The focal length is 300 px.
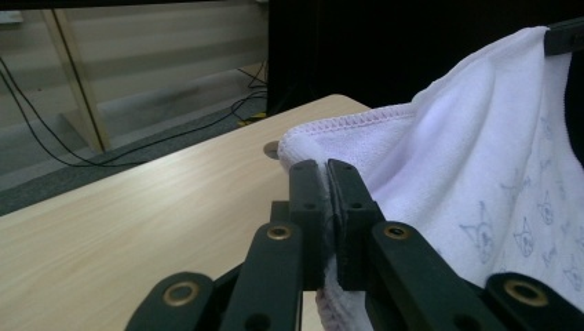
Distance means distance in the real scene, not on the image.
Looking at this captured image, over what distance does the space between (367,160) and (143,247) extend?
0.256 m

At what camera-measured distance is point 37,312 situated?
0.831 ft

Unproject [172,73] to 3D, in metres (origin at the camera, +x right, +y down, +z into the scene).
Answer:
(-0.593, -0.456, 1.479)

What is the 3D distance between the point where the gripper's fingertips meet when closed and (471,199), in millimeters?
114

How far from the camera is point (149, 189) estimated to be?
0.376 meters

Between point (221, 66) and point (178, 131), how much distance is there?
17.02 inches

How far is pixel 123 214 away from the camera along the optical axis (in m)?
0.341

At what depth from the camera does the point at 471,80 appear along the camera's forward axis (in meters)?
0.226

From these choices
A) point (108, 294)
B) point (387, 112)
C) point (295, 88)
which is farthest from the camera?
point (295, 88)

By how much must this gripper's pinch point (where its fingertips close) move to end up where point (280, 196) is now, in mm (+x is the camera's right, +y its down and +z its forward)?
(-25, 32, 276)

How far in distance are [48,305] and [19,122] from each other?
1212 millimetres

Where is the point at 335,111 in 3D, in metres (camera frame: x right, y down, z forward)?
(0.085, -0.108, 0.589)

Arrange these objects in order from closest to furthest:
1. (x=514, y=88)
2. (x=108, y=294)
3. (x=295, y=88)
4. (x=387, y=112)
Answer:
(x=387, y=112) → (x=514, y=88) → (x=108, y=294) → (x=295, y=88)

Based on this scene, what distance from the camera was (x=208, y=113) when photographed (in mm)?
1802

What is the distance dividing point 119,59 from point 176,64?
0.891 feet

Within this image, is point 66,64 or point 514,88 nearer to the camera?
point 514,88

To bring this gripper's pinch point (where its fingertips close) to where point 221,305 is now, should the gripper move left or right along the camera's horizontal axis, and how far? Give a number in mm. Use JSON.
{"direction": "left", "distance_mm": 24}

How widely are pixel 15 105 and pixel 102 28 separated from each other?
0.420m

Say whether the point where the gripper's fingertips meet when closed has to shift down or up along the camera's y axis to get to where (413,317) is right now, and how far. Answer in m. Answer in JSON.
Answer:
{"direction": "down", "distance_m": 0.019}

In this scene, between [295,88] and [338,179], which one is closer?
[338,179]

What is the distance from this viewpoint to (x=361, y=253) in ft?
0.259

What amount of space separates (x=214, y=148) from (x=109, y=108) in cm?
156.2

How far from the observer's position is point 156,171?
40.2 cm

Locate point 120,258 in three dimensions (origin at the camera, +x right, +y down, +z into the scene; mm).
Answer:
(-172, 93, 298)

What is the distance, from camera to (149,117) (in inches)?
65.70

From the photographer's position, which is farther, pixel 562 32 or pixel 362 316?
pixel 562 32

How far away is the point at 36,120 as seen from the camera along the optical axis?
1.185 metres
